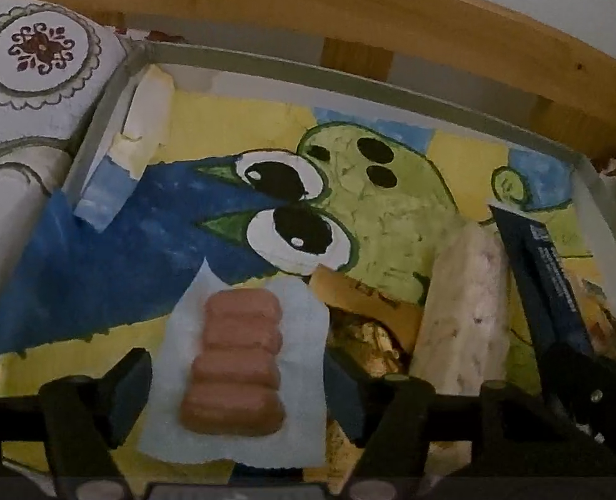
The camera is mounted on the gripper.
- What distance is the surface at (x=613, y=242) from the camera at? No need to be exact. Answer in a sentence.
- The distance between the camera and the surface at (x=613, y=242) comes out to 0.30 meters.
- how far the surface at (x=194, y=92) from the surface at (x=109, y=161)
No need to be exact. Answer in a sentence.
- The direct distance between the surface at (x=194, y=92) and the surface at (x=109, y=161) works out to 0.09 meters.
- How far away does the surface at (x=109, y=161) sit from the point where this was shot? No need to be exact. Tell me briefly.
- The surface at (x=109, y=161) is at a depth of 0.21 meters.
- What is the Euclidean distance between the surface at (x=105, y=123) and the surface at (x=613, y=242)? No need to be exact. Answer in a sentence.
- Measured in 3D, the distance from the surface at (x=105, y=123) to the surface at (x=613, y=242) is 0.35 meters.
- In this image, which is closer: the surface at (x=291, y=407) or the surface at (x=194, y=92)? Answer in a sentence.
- Out of the surface at (x=291, y=407) and the surface at (x=194, y=92), closest to the camera is the surface at (x=291, y=407).
